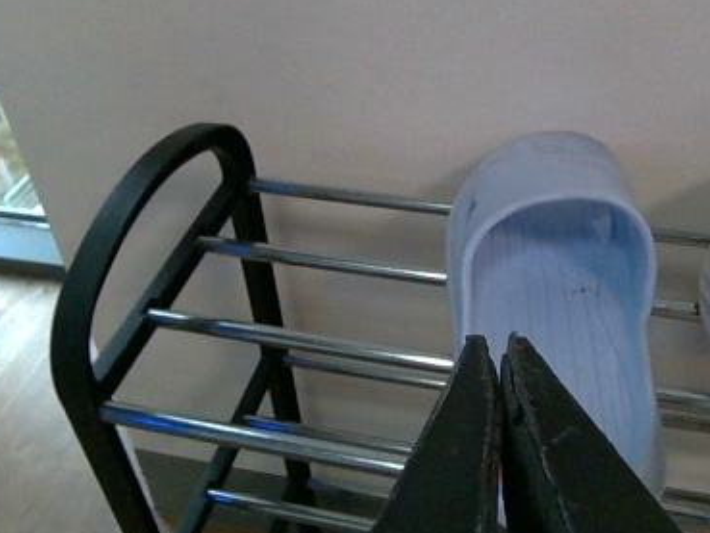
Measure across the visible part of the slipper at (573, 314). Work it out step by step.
Actual size ≈ 9.0 cm
Edges: (453, 319), (649, 311)
Size in the image = √((649 - 453)² + (319 - 311)²) = 196 px
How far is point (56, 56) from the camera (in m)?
0.489
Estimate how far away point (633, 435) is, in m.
0.304
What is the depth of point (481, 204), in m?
0.387
